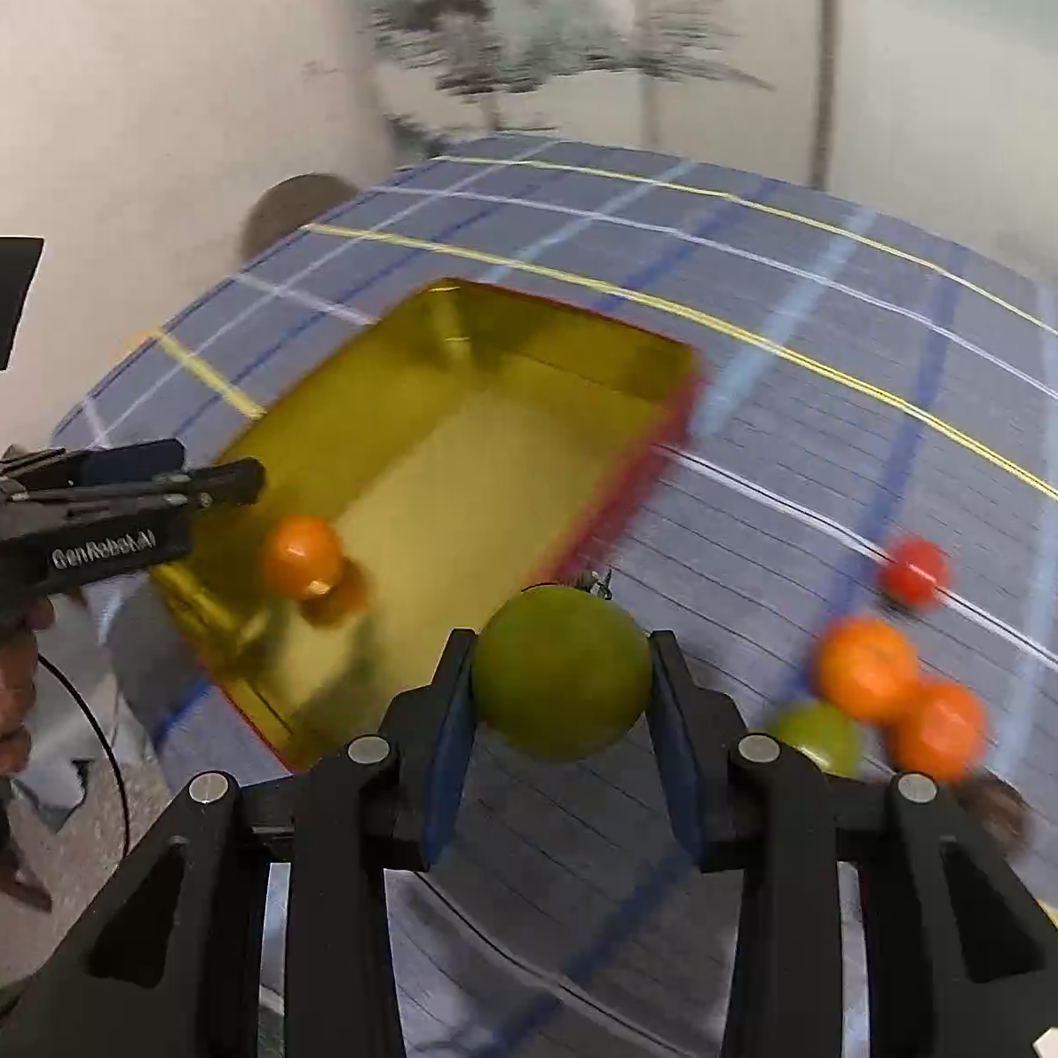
The green fruit at 561,671 width?
3 cm

Farther one, the orange-red tomato at 866,667 or the green fruit at 561,671?
A: the green fruit
B: the orange-red tomato
B

